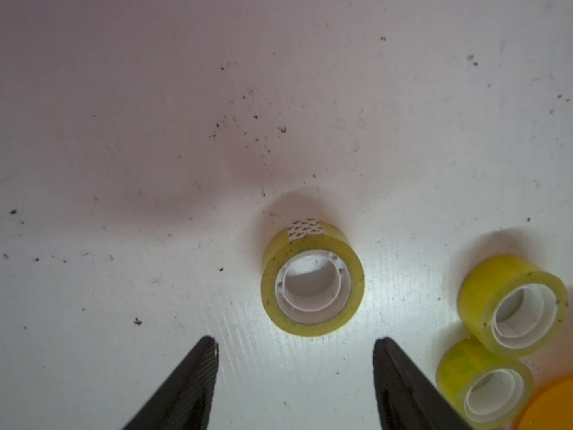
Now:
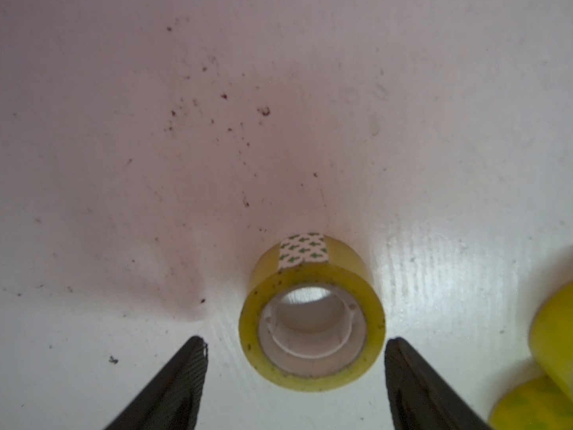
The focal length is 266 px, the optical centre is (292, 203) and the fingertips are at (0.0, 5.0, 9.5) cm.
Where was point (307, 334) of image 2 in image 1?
[306, 297]
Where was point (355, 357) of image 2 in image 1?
[344, 305]
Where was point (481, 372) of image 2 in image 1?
[427, 332]
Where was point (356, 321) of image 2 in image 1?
[344, 280]
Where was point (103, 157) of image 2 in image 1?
[158, 153]
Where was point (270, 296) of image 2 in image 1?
[284, 261]
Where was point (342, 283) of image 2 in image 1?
[334, 249]
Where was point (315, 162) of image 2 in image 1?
[315, 167]
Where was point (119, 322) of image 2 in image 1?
[148, 287]
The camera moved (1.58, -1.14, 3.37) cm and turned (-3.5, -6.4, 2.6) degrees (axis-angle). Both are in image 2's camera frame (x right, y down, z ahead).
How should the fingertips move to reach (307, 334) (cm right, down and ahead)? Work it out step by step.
Match in image 1: (306, 297)
Lens distortion: small
Without the rotation = (306, 297) rotated by (3.5, 6.4, -2.6) degrees = (339, 279)
Parallax in y = 279 - 334 = -55 px
Pixels from centre = 279 - 203 = 76 px
Depth = (focal length · move down - pixels from centre · move ahead) / parallax = (266 · (-1.14) - 76 · 3.37) / (-55) = (-303.24 - 256.12) / (-55) = -559.36 / (-55) = 10.2 cm
Right of the camera ≈ 0.6 cm
Down from the camera ≈ 4.7 cm
Offset = (right, down, depth) - fingertips = (0.6, 4.7, 10.2) - (0.0, 5.0, 9.5) = (0.6, -0.3, 0.7) cm
Between the fingers? maybe
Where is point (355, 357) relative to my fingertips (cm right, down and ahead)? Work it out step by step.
Match in image 1: (344, 305)
Lens distortion: small
Without the rotation = (344, 305) rotated by (3.5, 6.4, -2.6) degrees = (379, 286)
Parallax in y = 286 - 357 = -71 px
Pixels from centre = 286 - 203 = 83 px
Depth = (focal length · move down - pixels from centre · move ahead) / parallax = (266 · (-1.14) - 83 · 3.37) / (-71) = (-303.24 - 279.71) / (-71) = -582.95 / (-71) = 8.2 cm
Right of the camera ≈ 1.9 cm
Down from the camera ≈ 4.5 cm
Offset = (right, down, depth) - fingertips = (1.9, 4.5, 8.2) - (0.0, 5.0, 9.5) = (1.9, -0.5, -1.3) cm
Between the fingers? maybe
